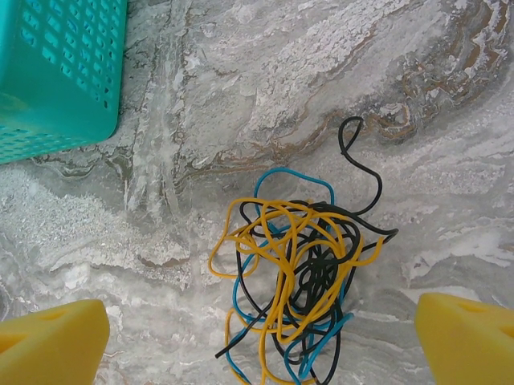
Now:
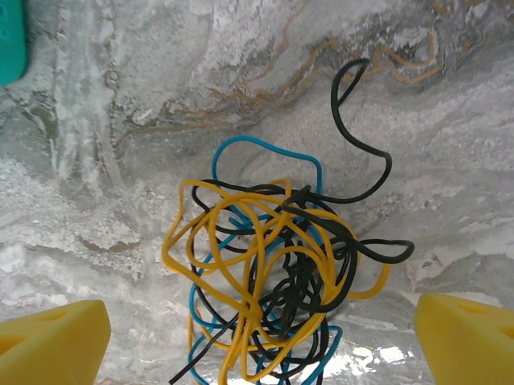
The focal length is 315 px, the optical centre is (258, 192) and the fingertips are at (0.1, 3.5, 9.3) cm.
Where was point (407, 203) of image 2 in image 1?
[398, 219]
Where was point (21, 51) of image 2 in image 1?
[115, 118]
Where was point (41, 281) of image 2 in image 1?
[99, 294]
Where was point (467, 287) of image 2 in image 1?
[449, 282]
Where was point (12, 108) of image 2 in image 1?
[98, 159]
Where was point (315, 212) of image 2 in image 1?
[330, 213]
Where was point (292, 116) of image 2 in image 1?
[312, 160]
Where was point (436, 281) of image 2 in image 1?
[425, 279]
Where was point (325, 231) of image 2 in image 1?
[339, 227]
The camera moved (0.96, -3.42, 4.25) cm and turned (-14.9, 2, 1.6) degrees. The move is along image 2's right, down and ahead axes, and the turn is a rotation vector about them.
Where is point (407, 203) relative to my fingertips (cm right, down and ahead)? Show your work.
Match in image 1: (398, 219)
Lens distortion: small
Corrected for the turn = (398, 219) rotated by (14.9, -2, -1.6) degrees = (386, 133)
Shift in y = 133 - 203 = -70 px
Pixels from centre = 133 - 192 = -59 px
Depth = (focal length * move down - pixels from centre * move ahead) / shift = (315 * (-3.42) - (-59) * 4.25) / (-70) = (-1077.3 - (-250.75)) / (-70) = -826.55 / (-70) = 11.8 cm
Right of the camera = (x - centre x) * depth / focal length = (407 - 258) * 11.8 / 315 = 5.6 cm
Down from the camera = (y - centre y) * depth / focal length = (203 - 192) * 11.8 / 315 = 0.4 cm
From the fingertips = (right, down, depth) - fingertips = (5.6, 0.4, 11.8) - (0.1, 3.5, 9.3) = (5.5, -3.1, 2.5) cm
Would closing now pinch that exact spot? no
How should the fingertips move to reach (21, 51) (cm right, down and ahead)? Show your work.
Match in image 1: (115, 118)
Lens distortion: small
Corrected for the turn = (115, 118) rotated by (14.9, -2, -1.6) degrees = (82, 26)
Shift in x = 82 - 21 = 61 px
Pixels from centre = 82 - 258 = -176 px
Depth = (focal length * move right - pixels from centre * move ahead) / shift = (315 * 0.96 - (-176) * 4.25) / 61 = (302.4 - (-748)) / 61 = 1050.4 / 61 = 17.2 cm
Right of the camera ≈ -13.1 cm
Down from the camera ≈ -7.8 cm
From the fingertips = (right, down, depth) - fingertips = (-13.1, -7.8, 17.2) - (0.1, 3.5, 9.3) = (-13.2, -11.3, 7.9) cm
Would closing now pinch that exact spot? no
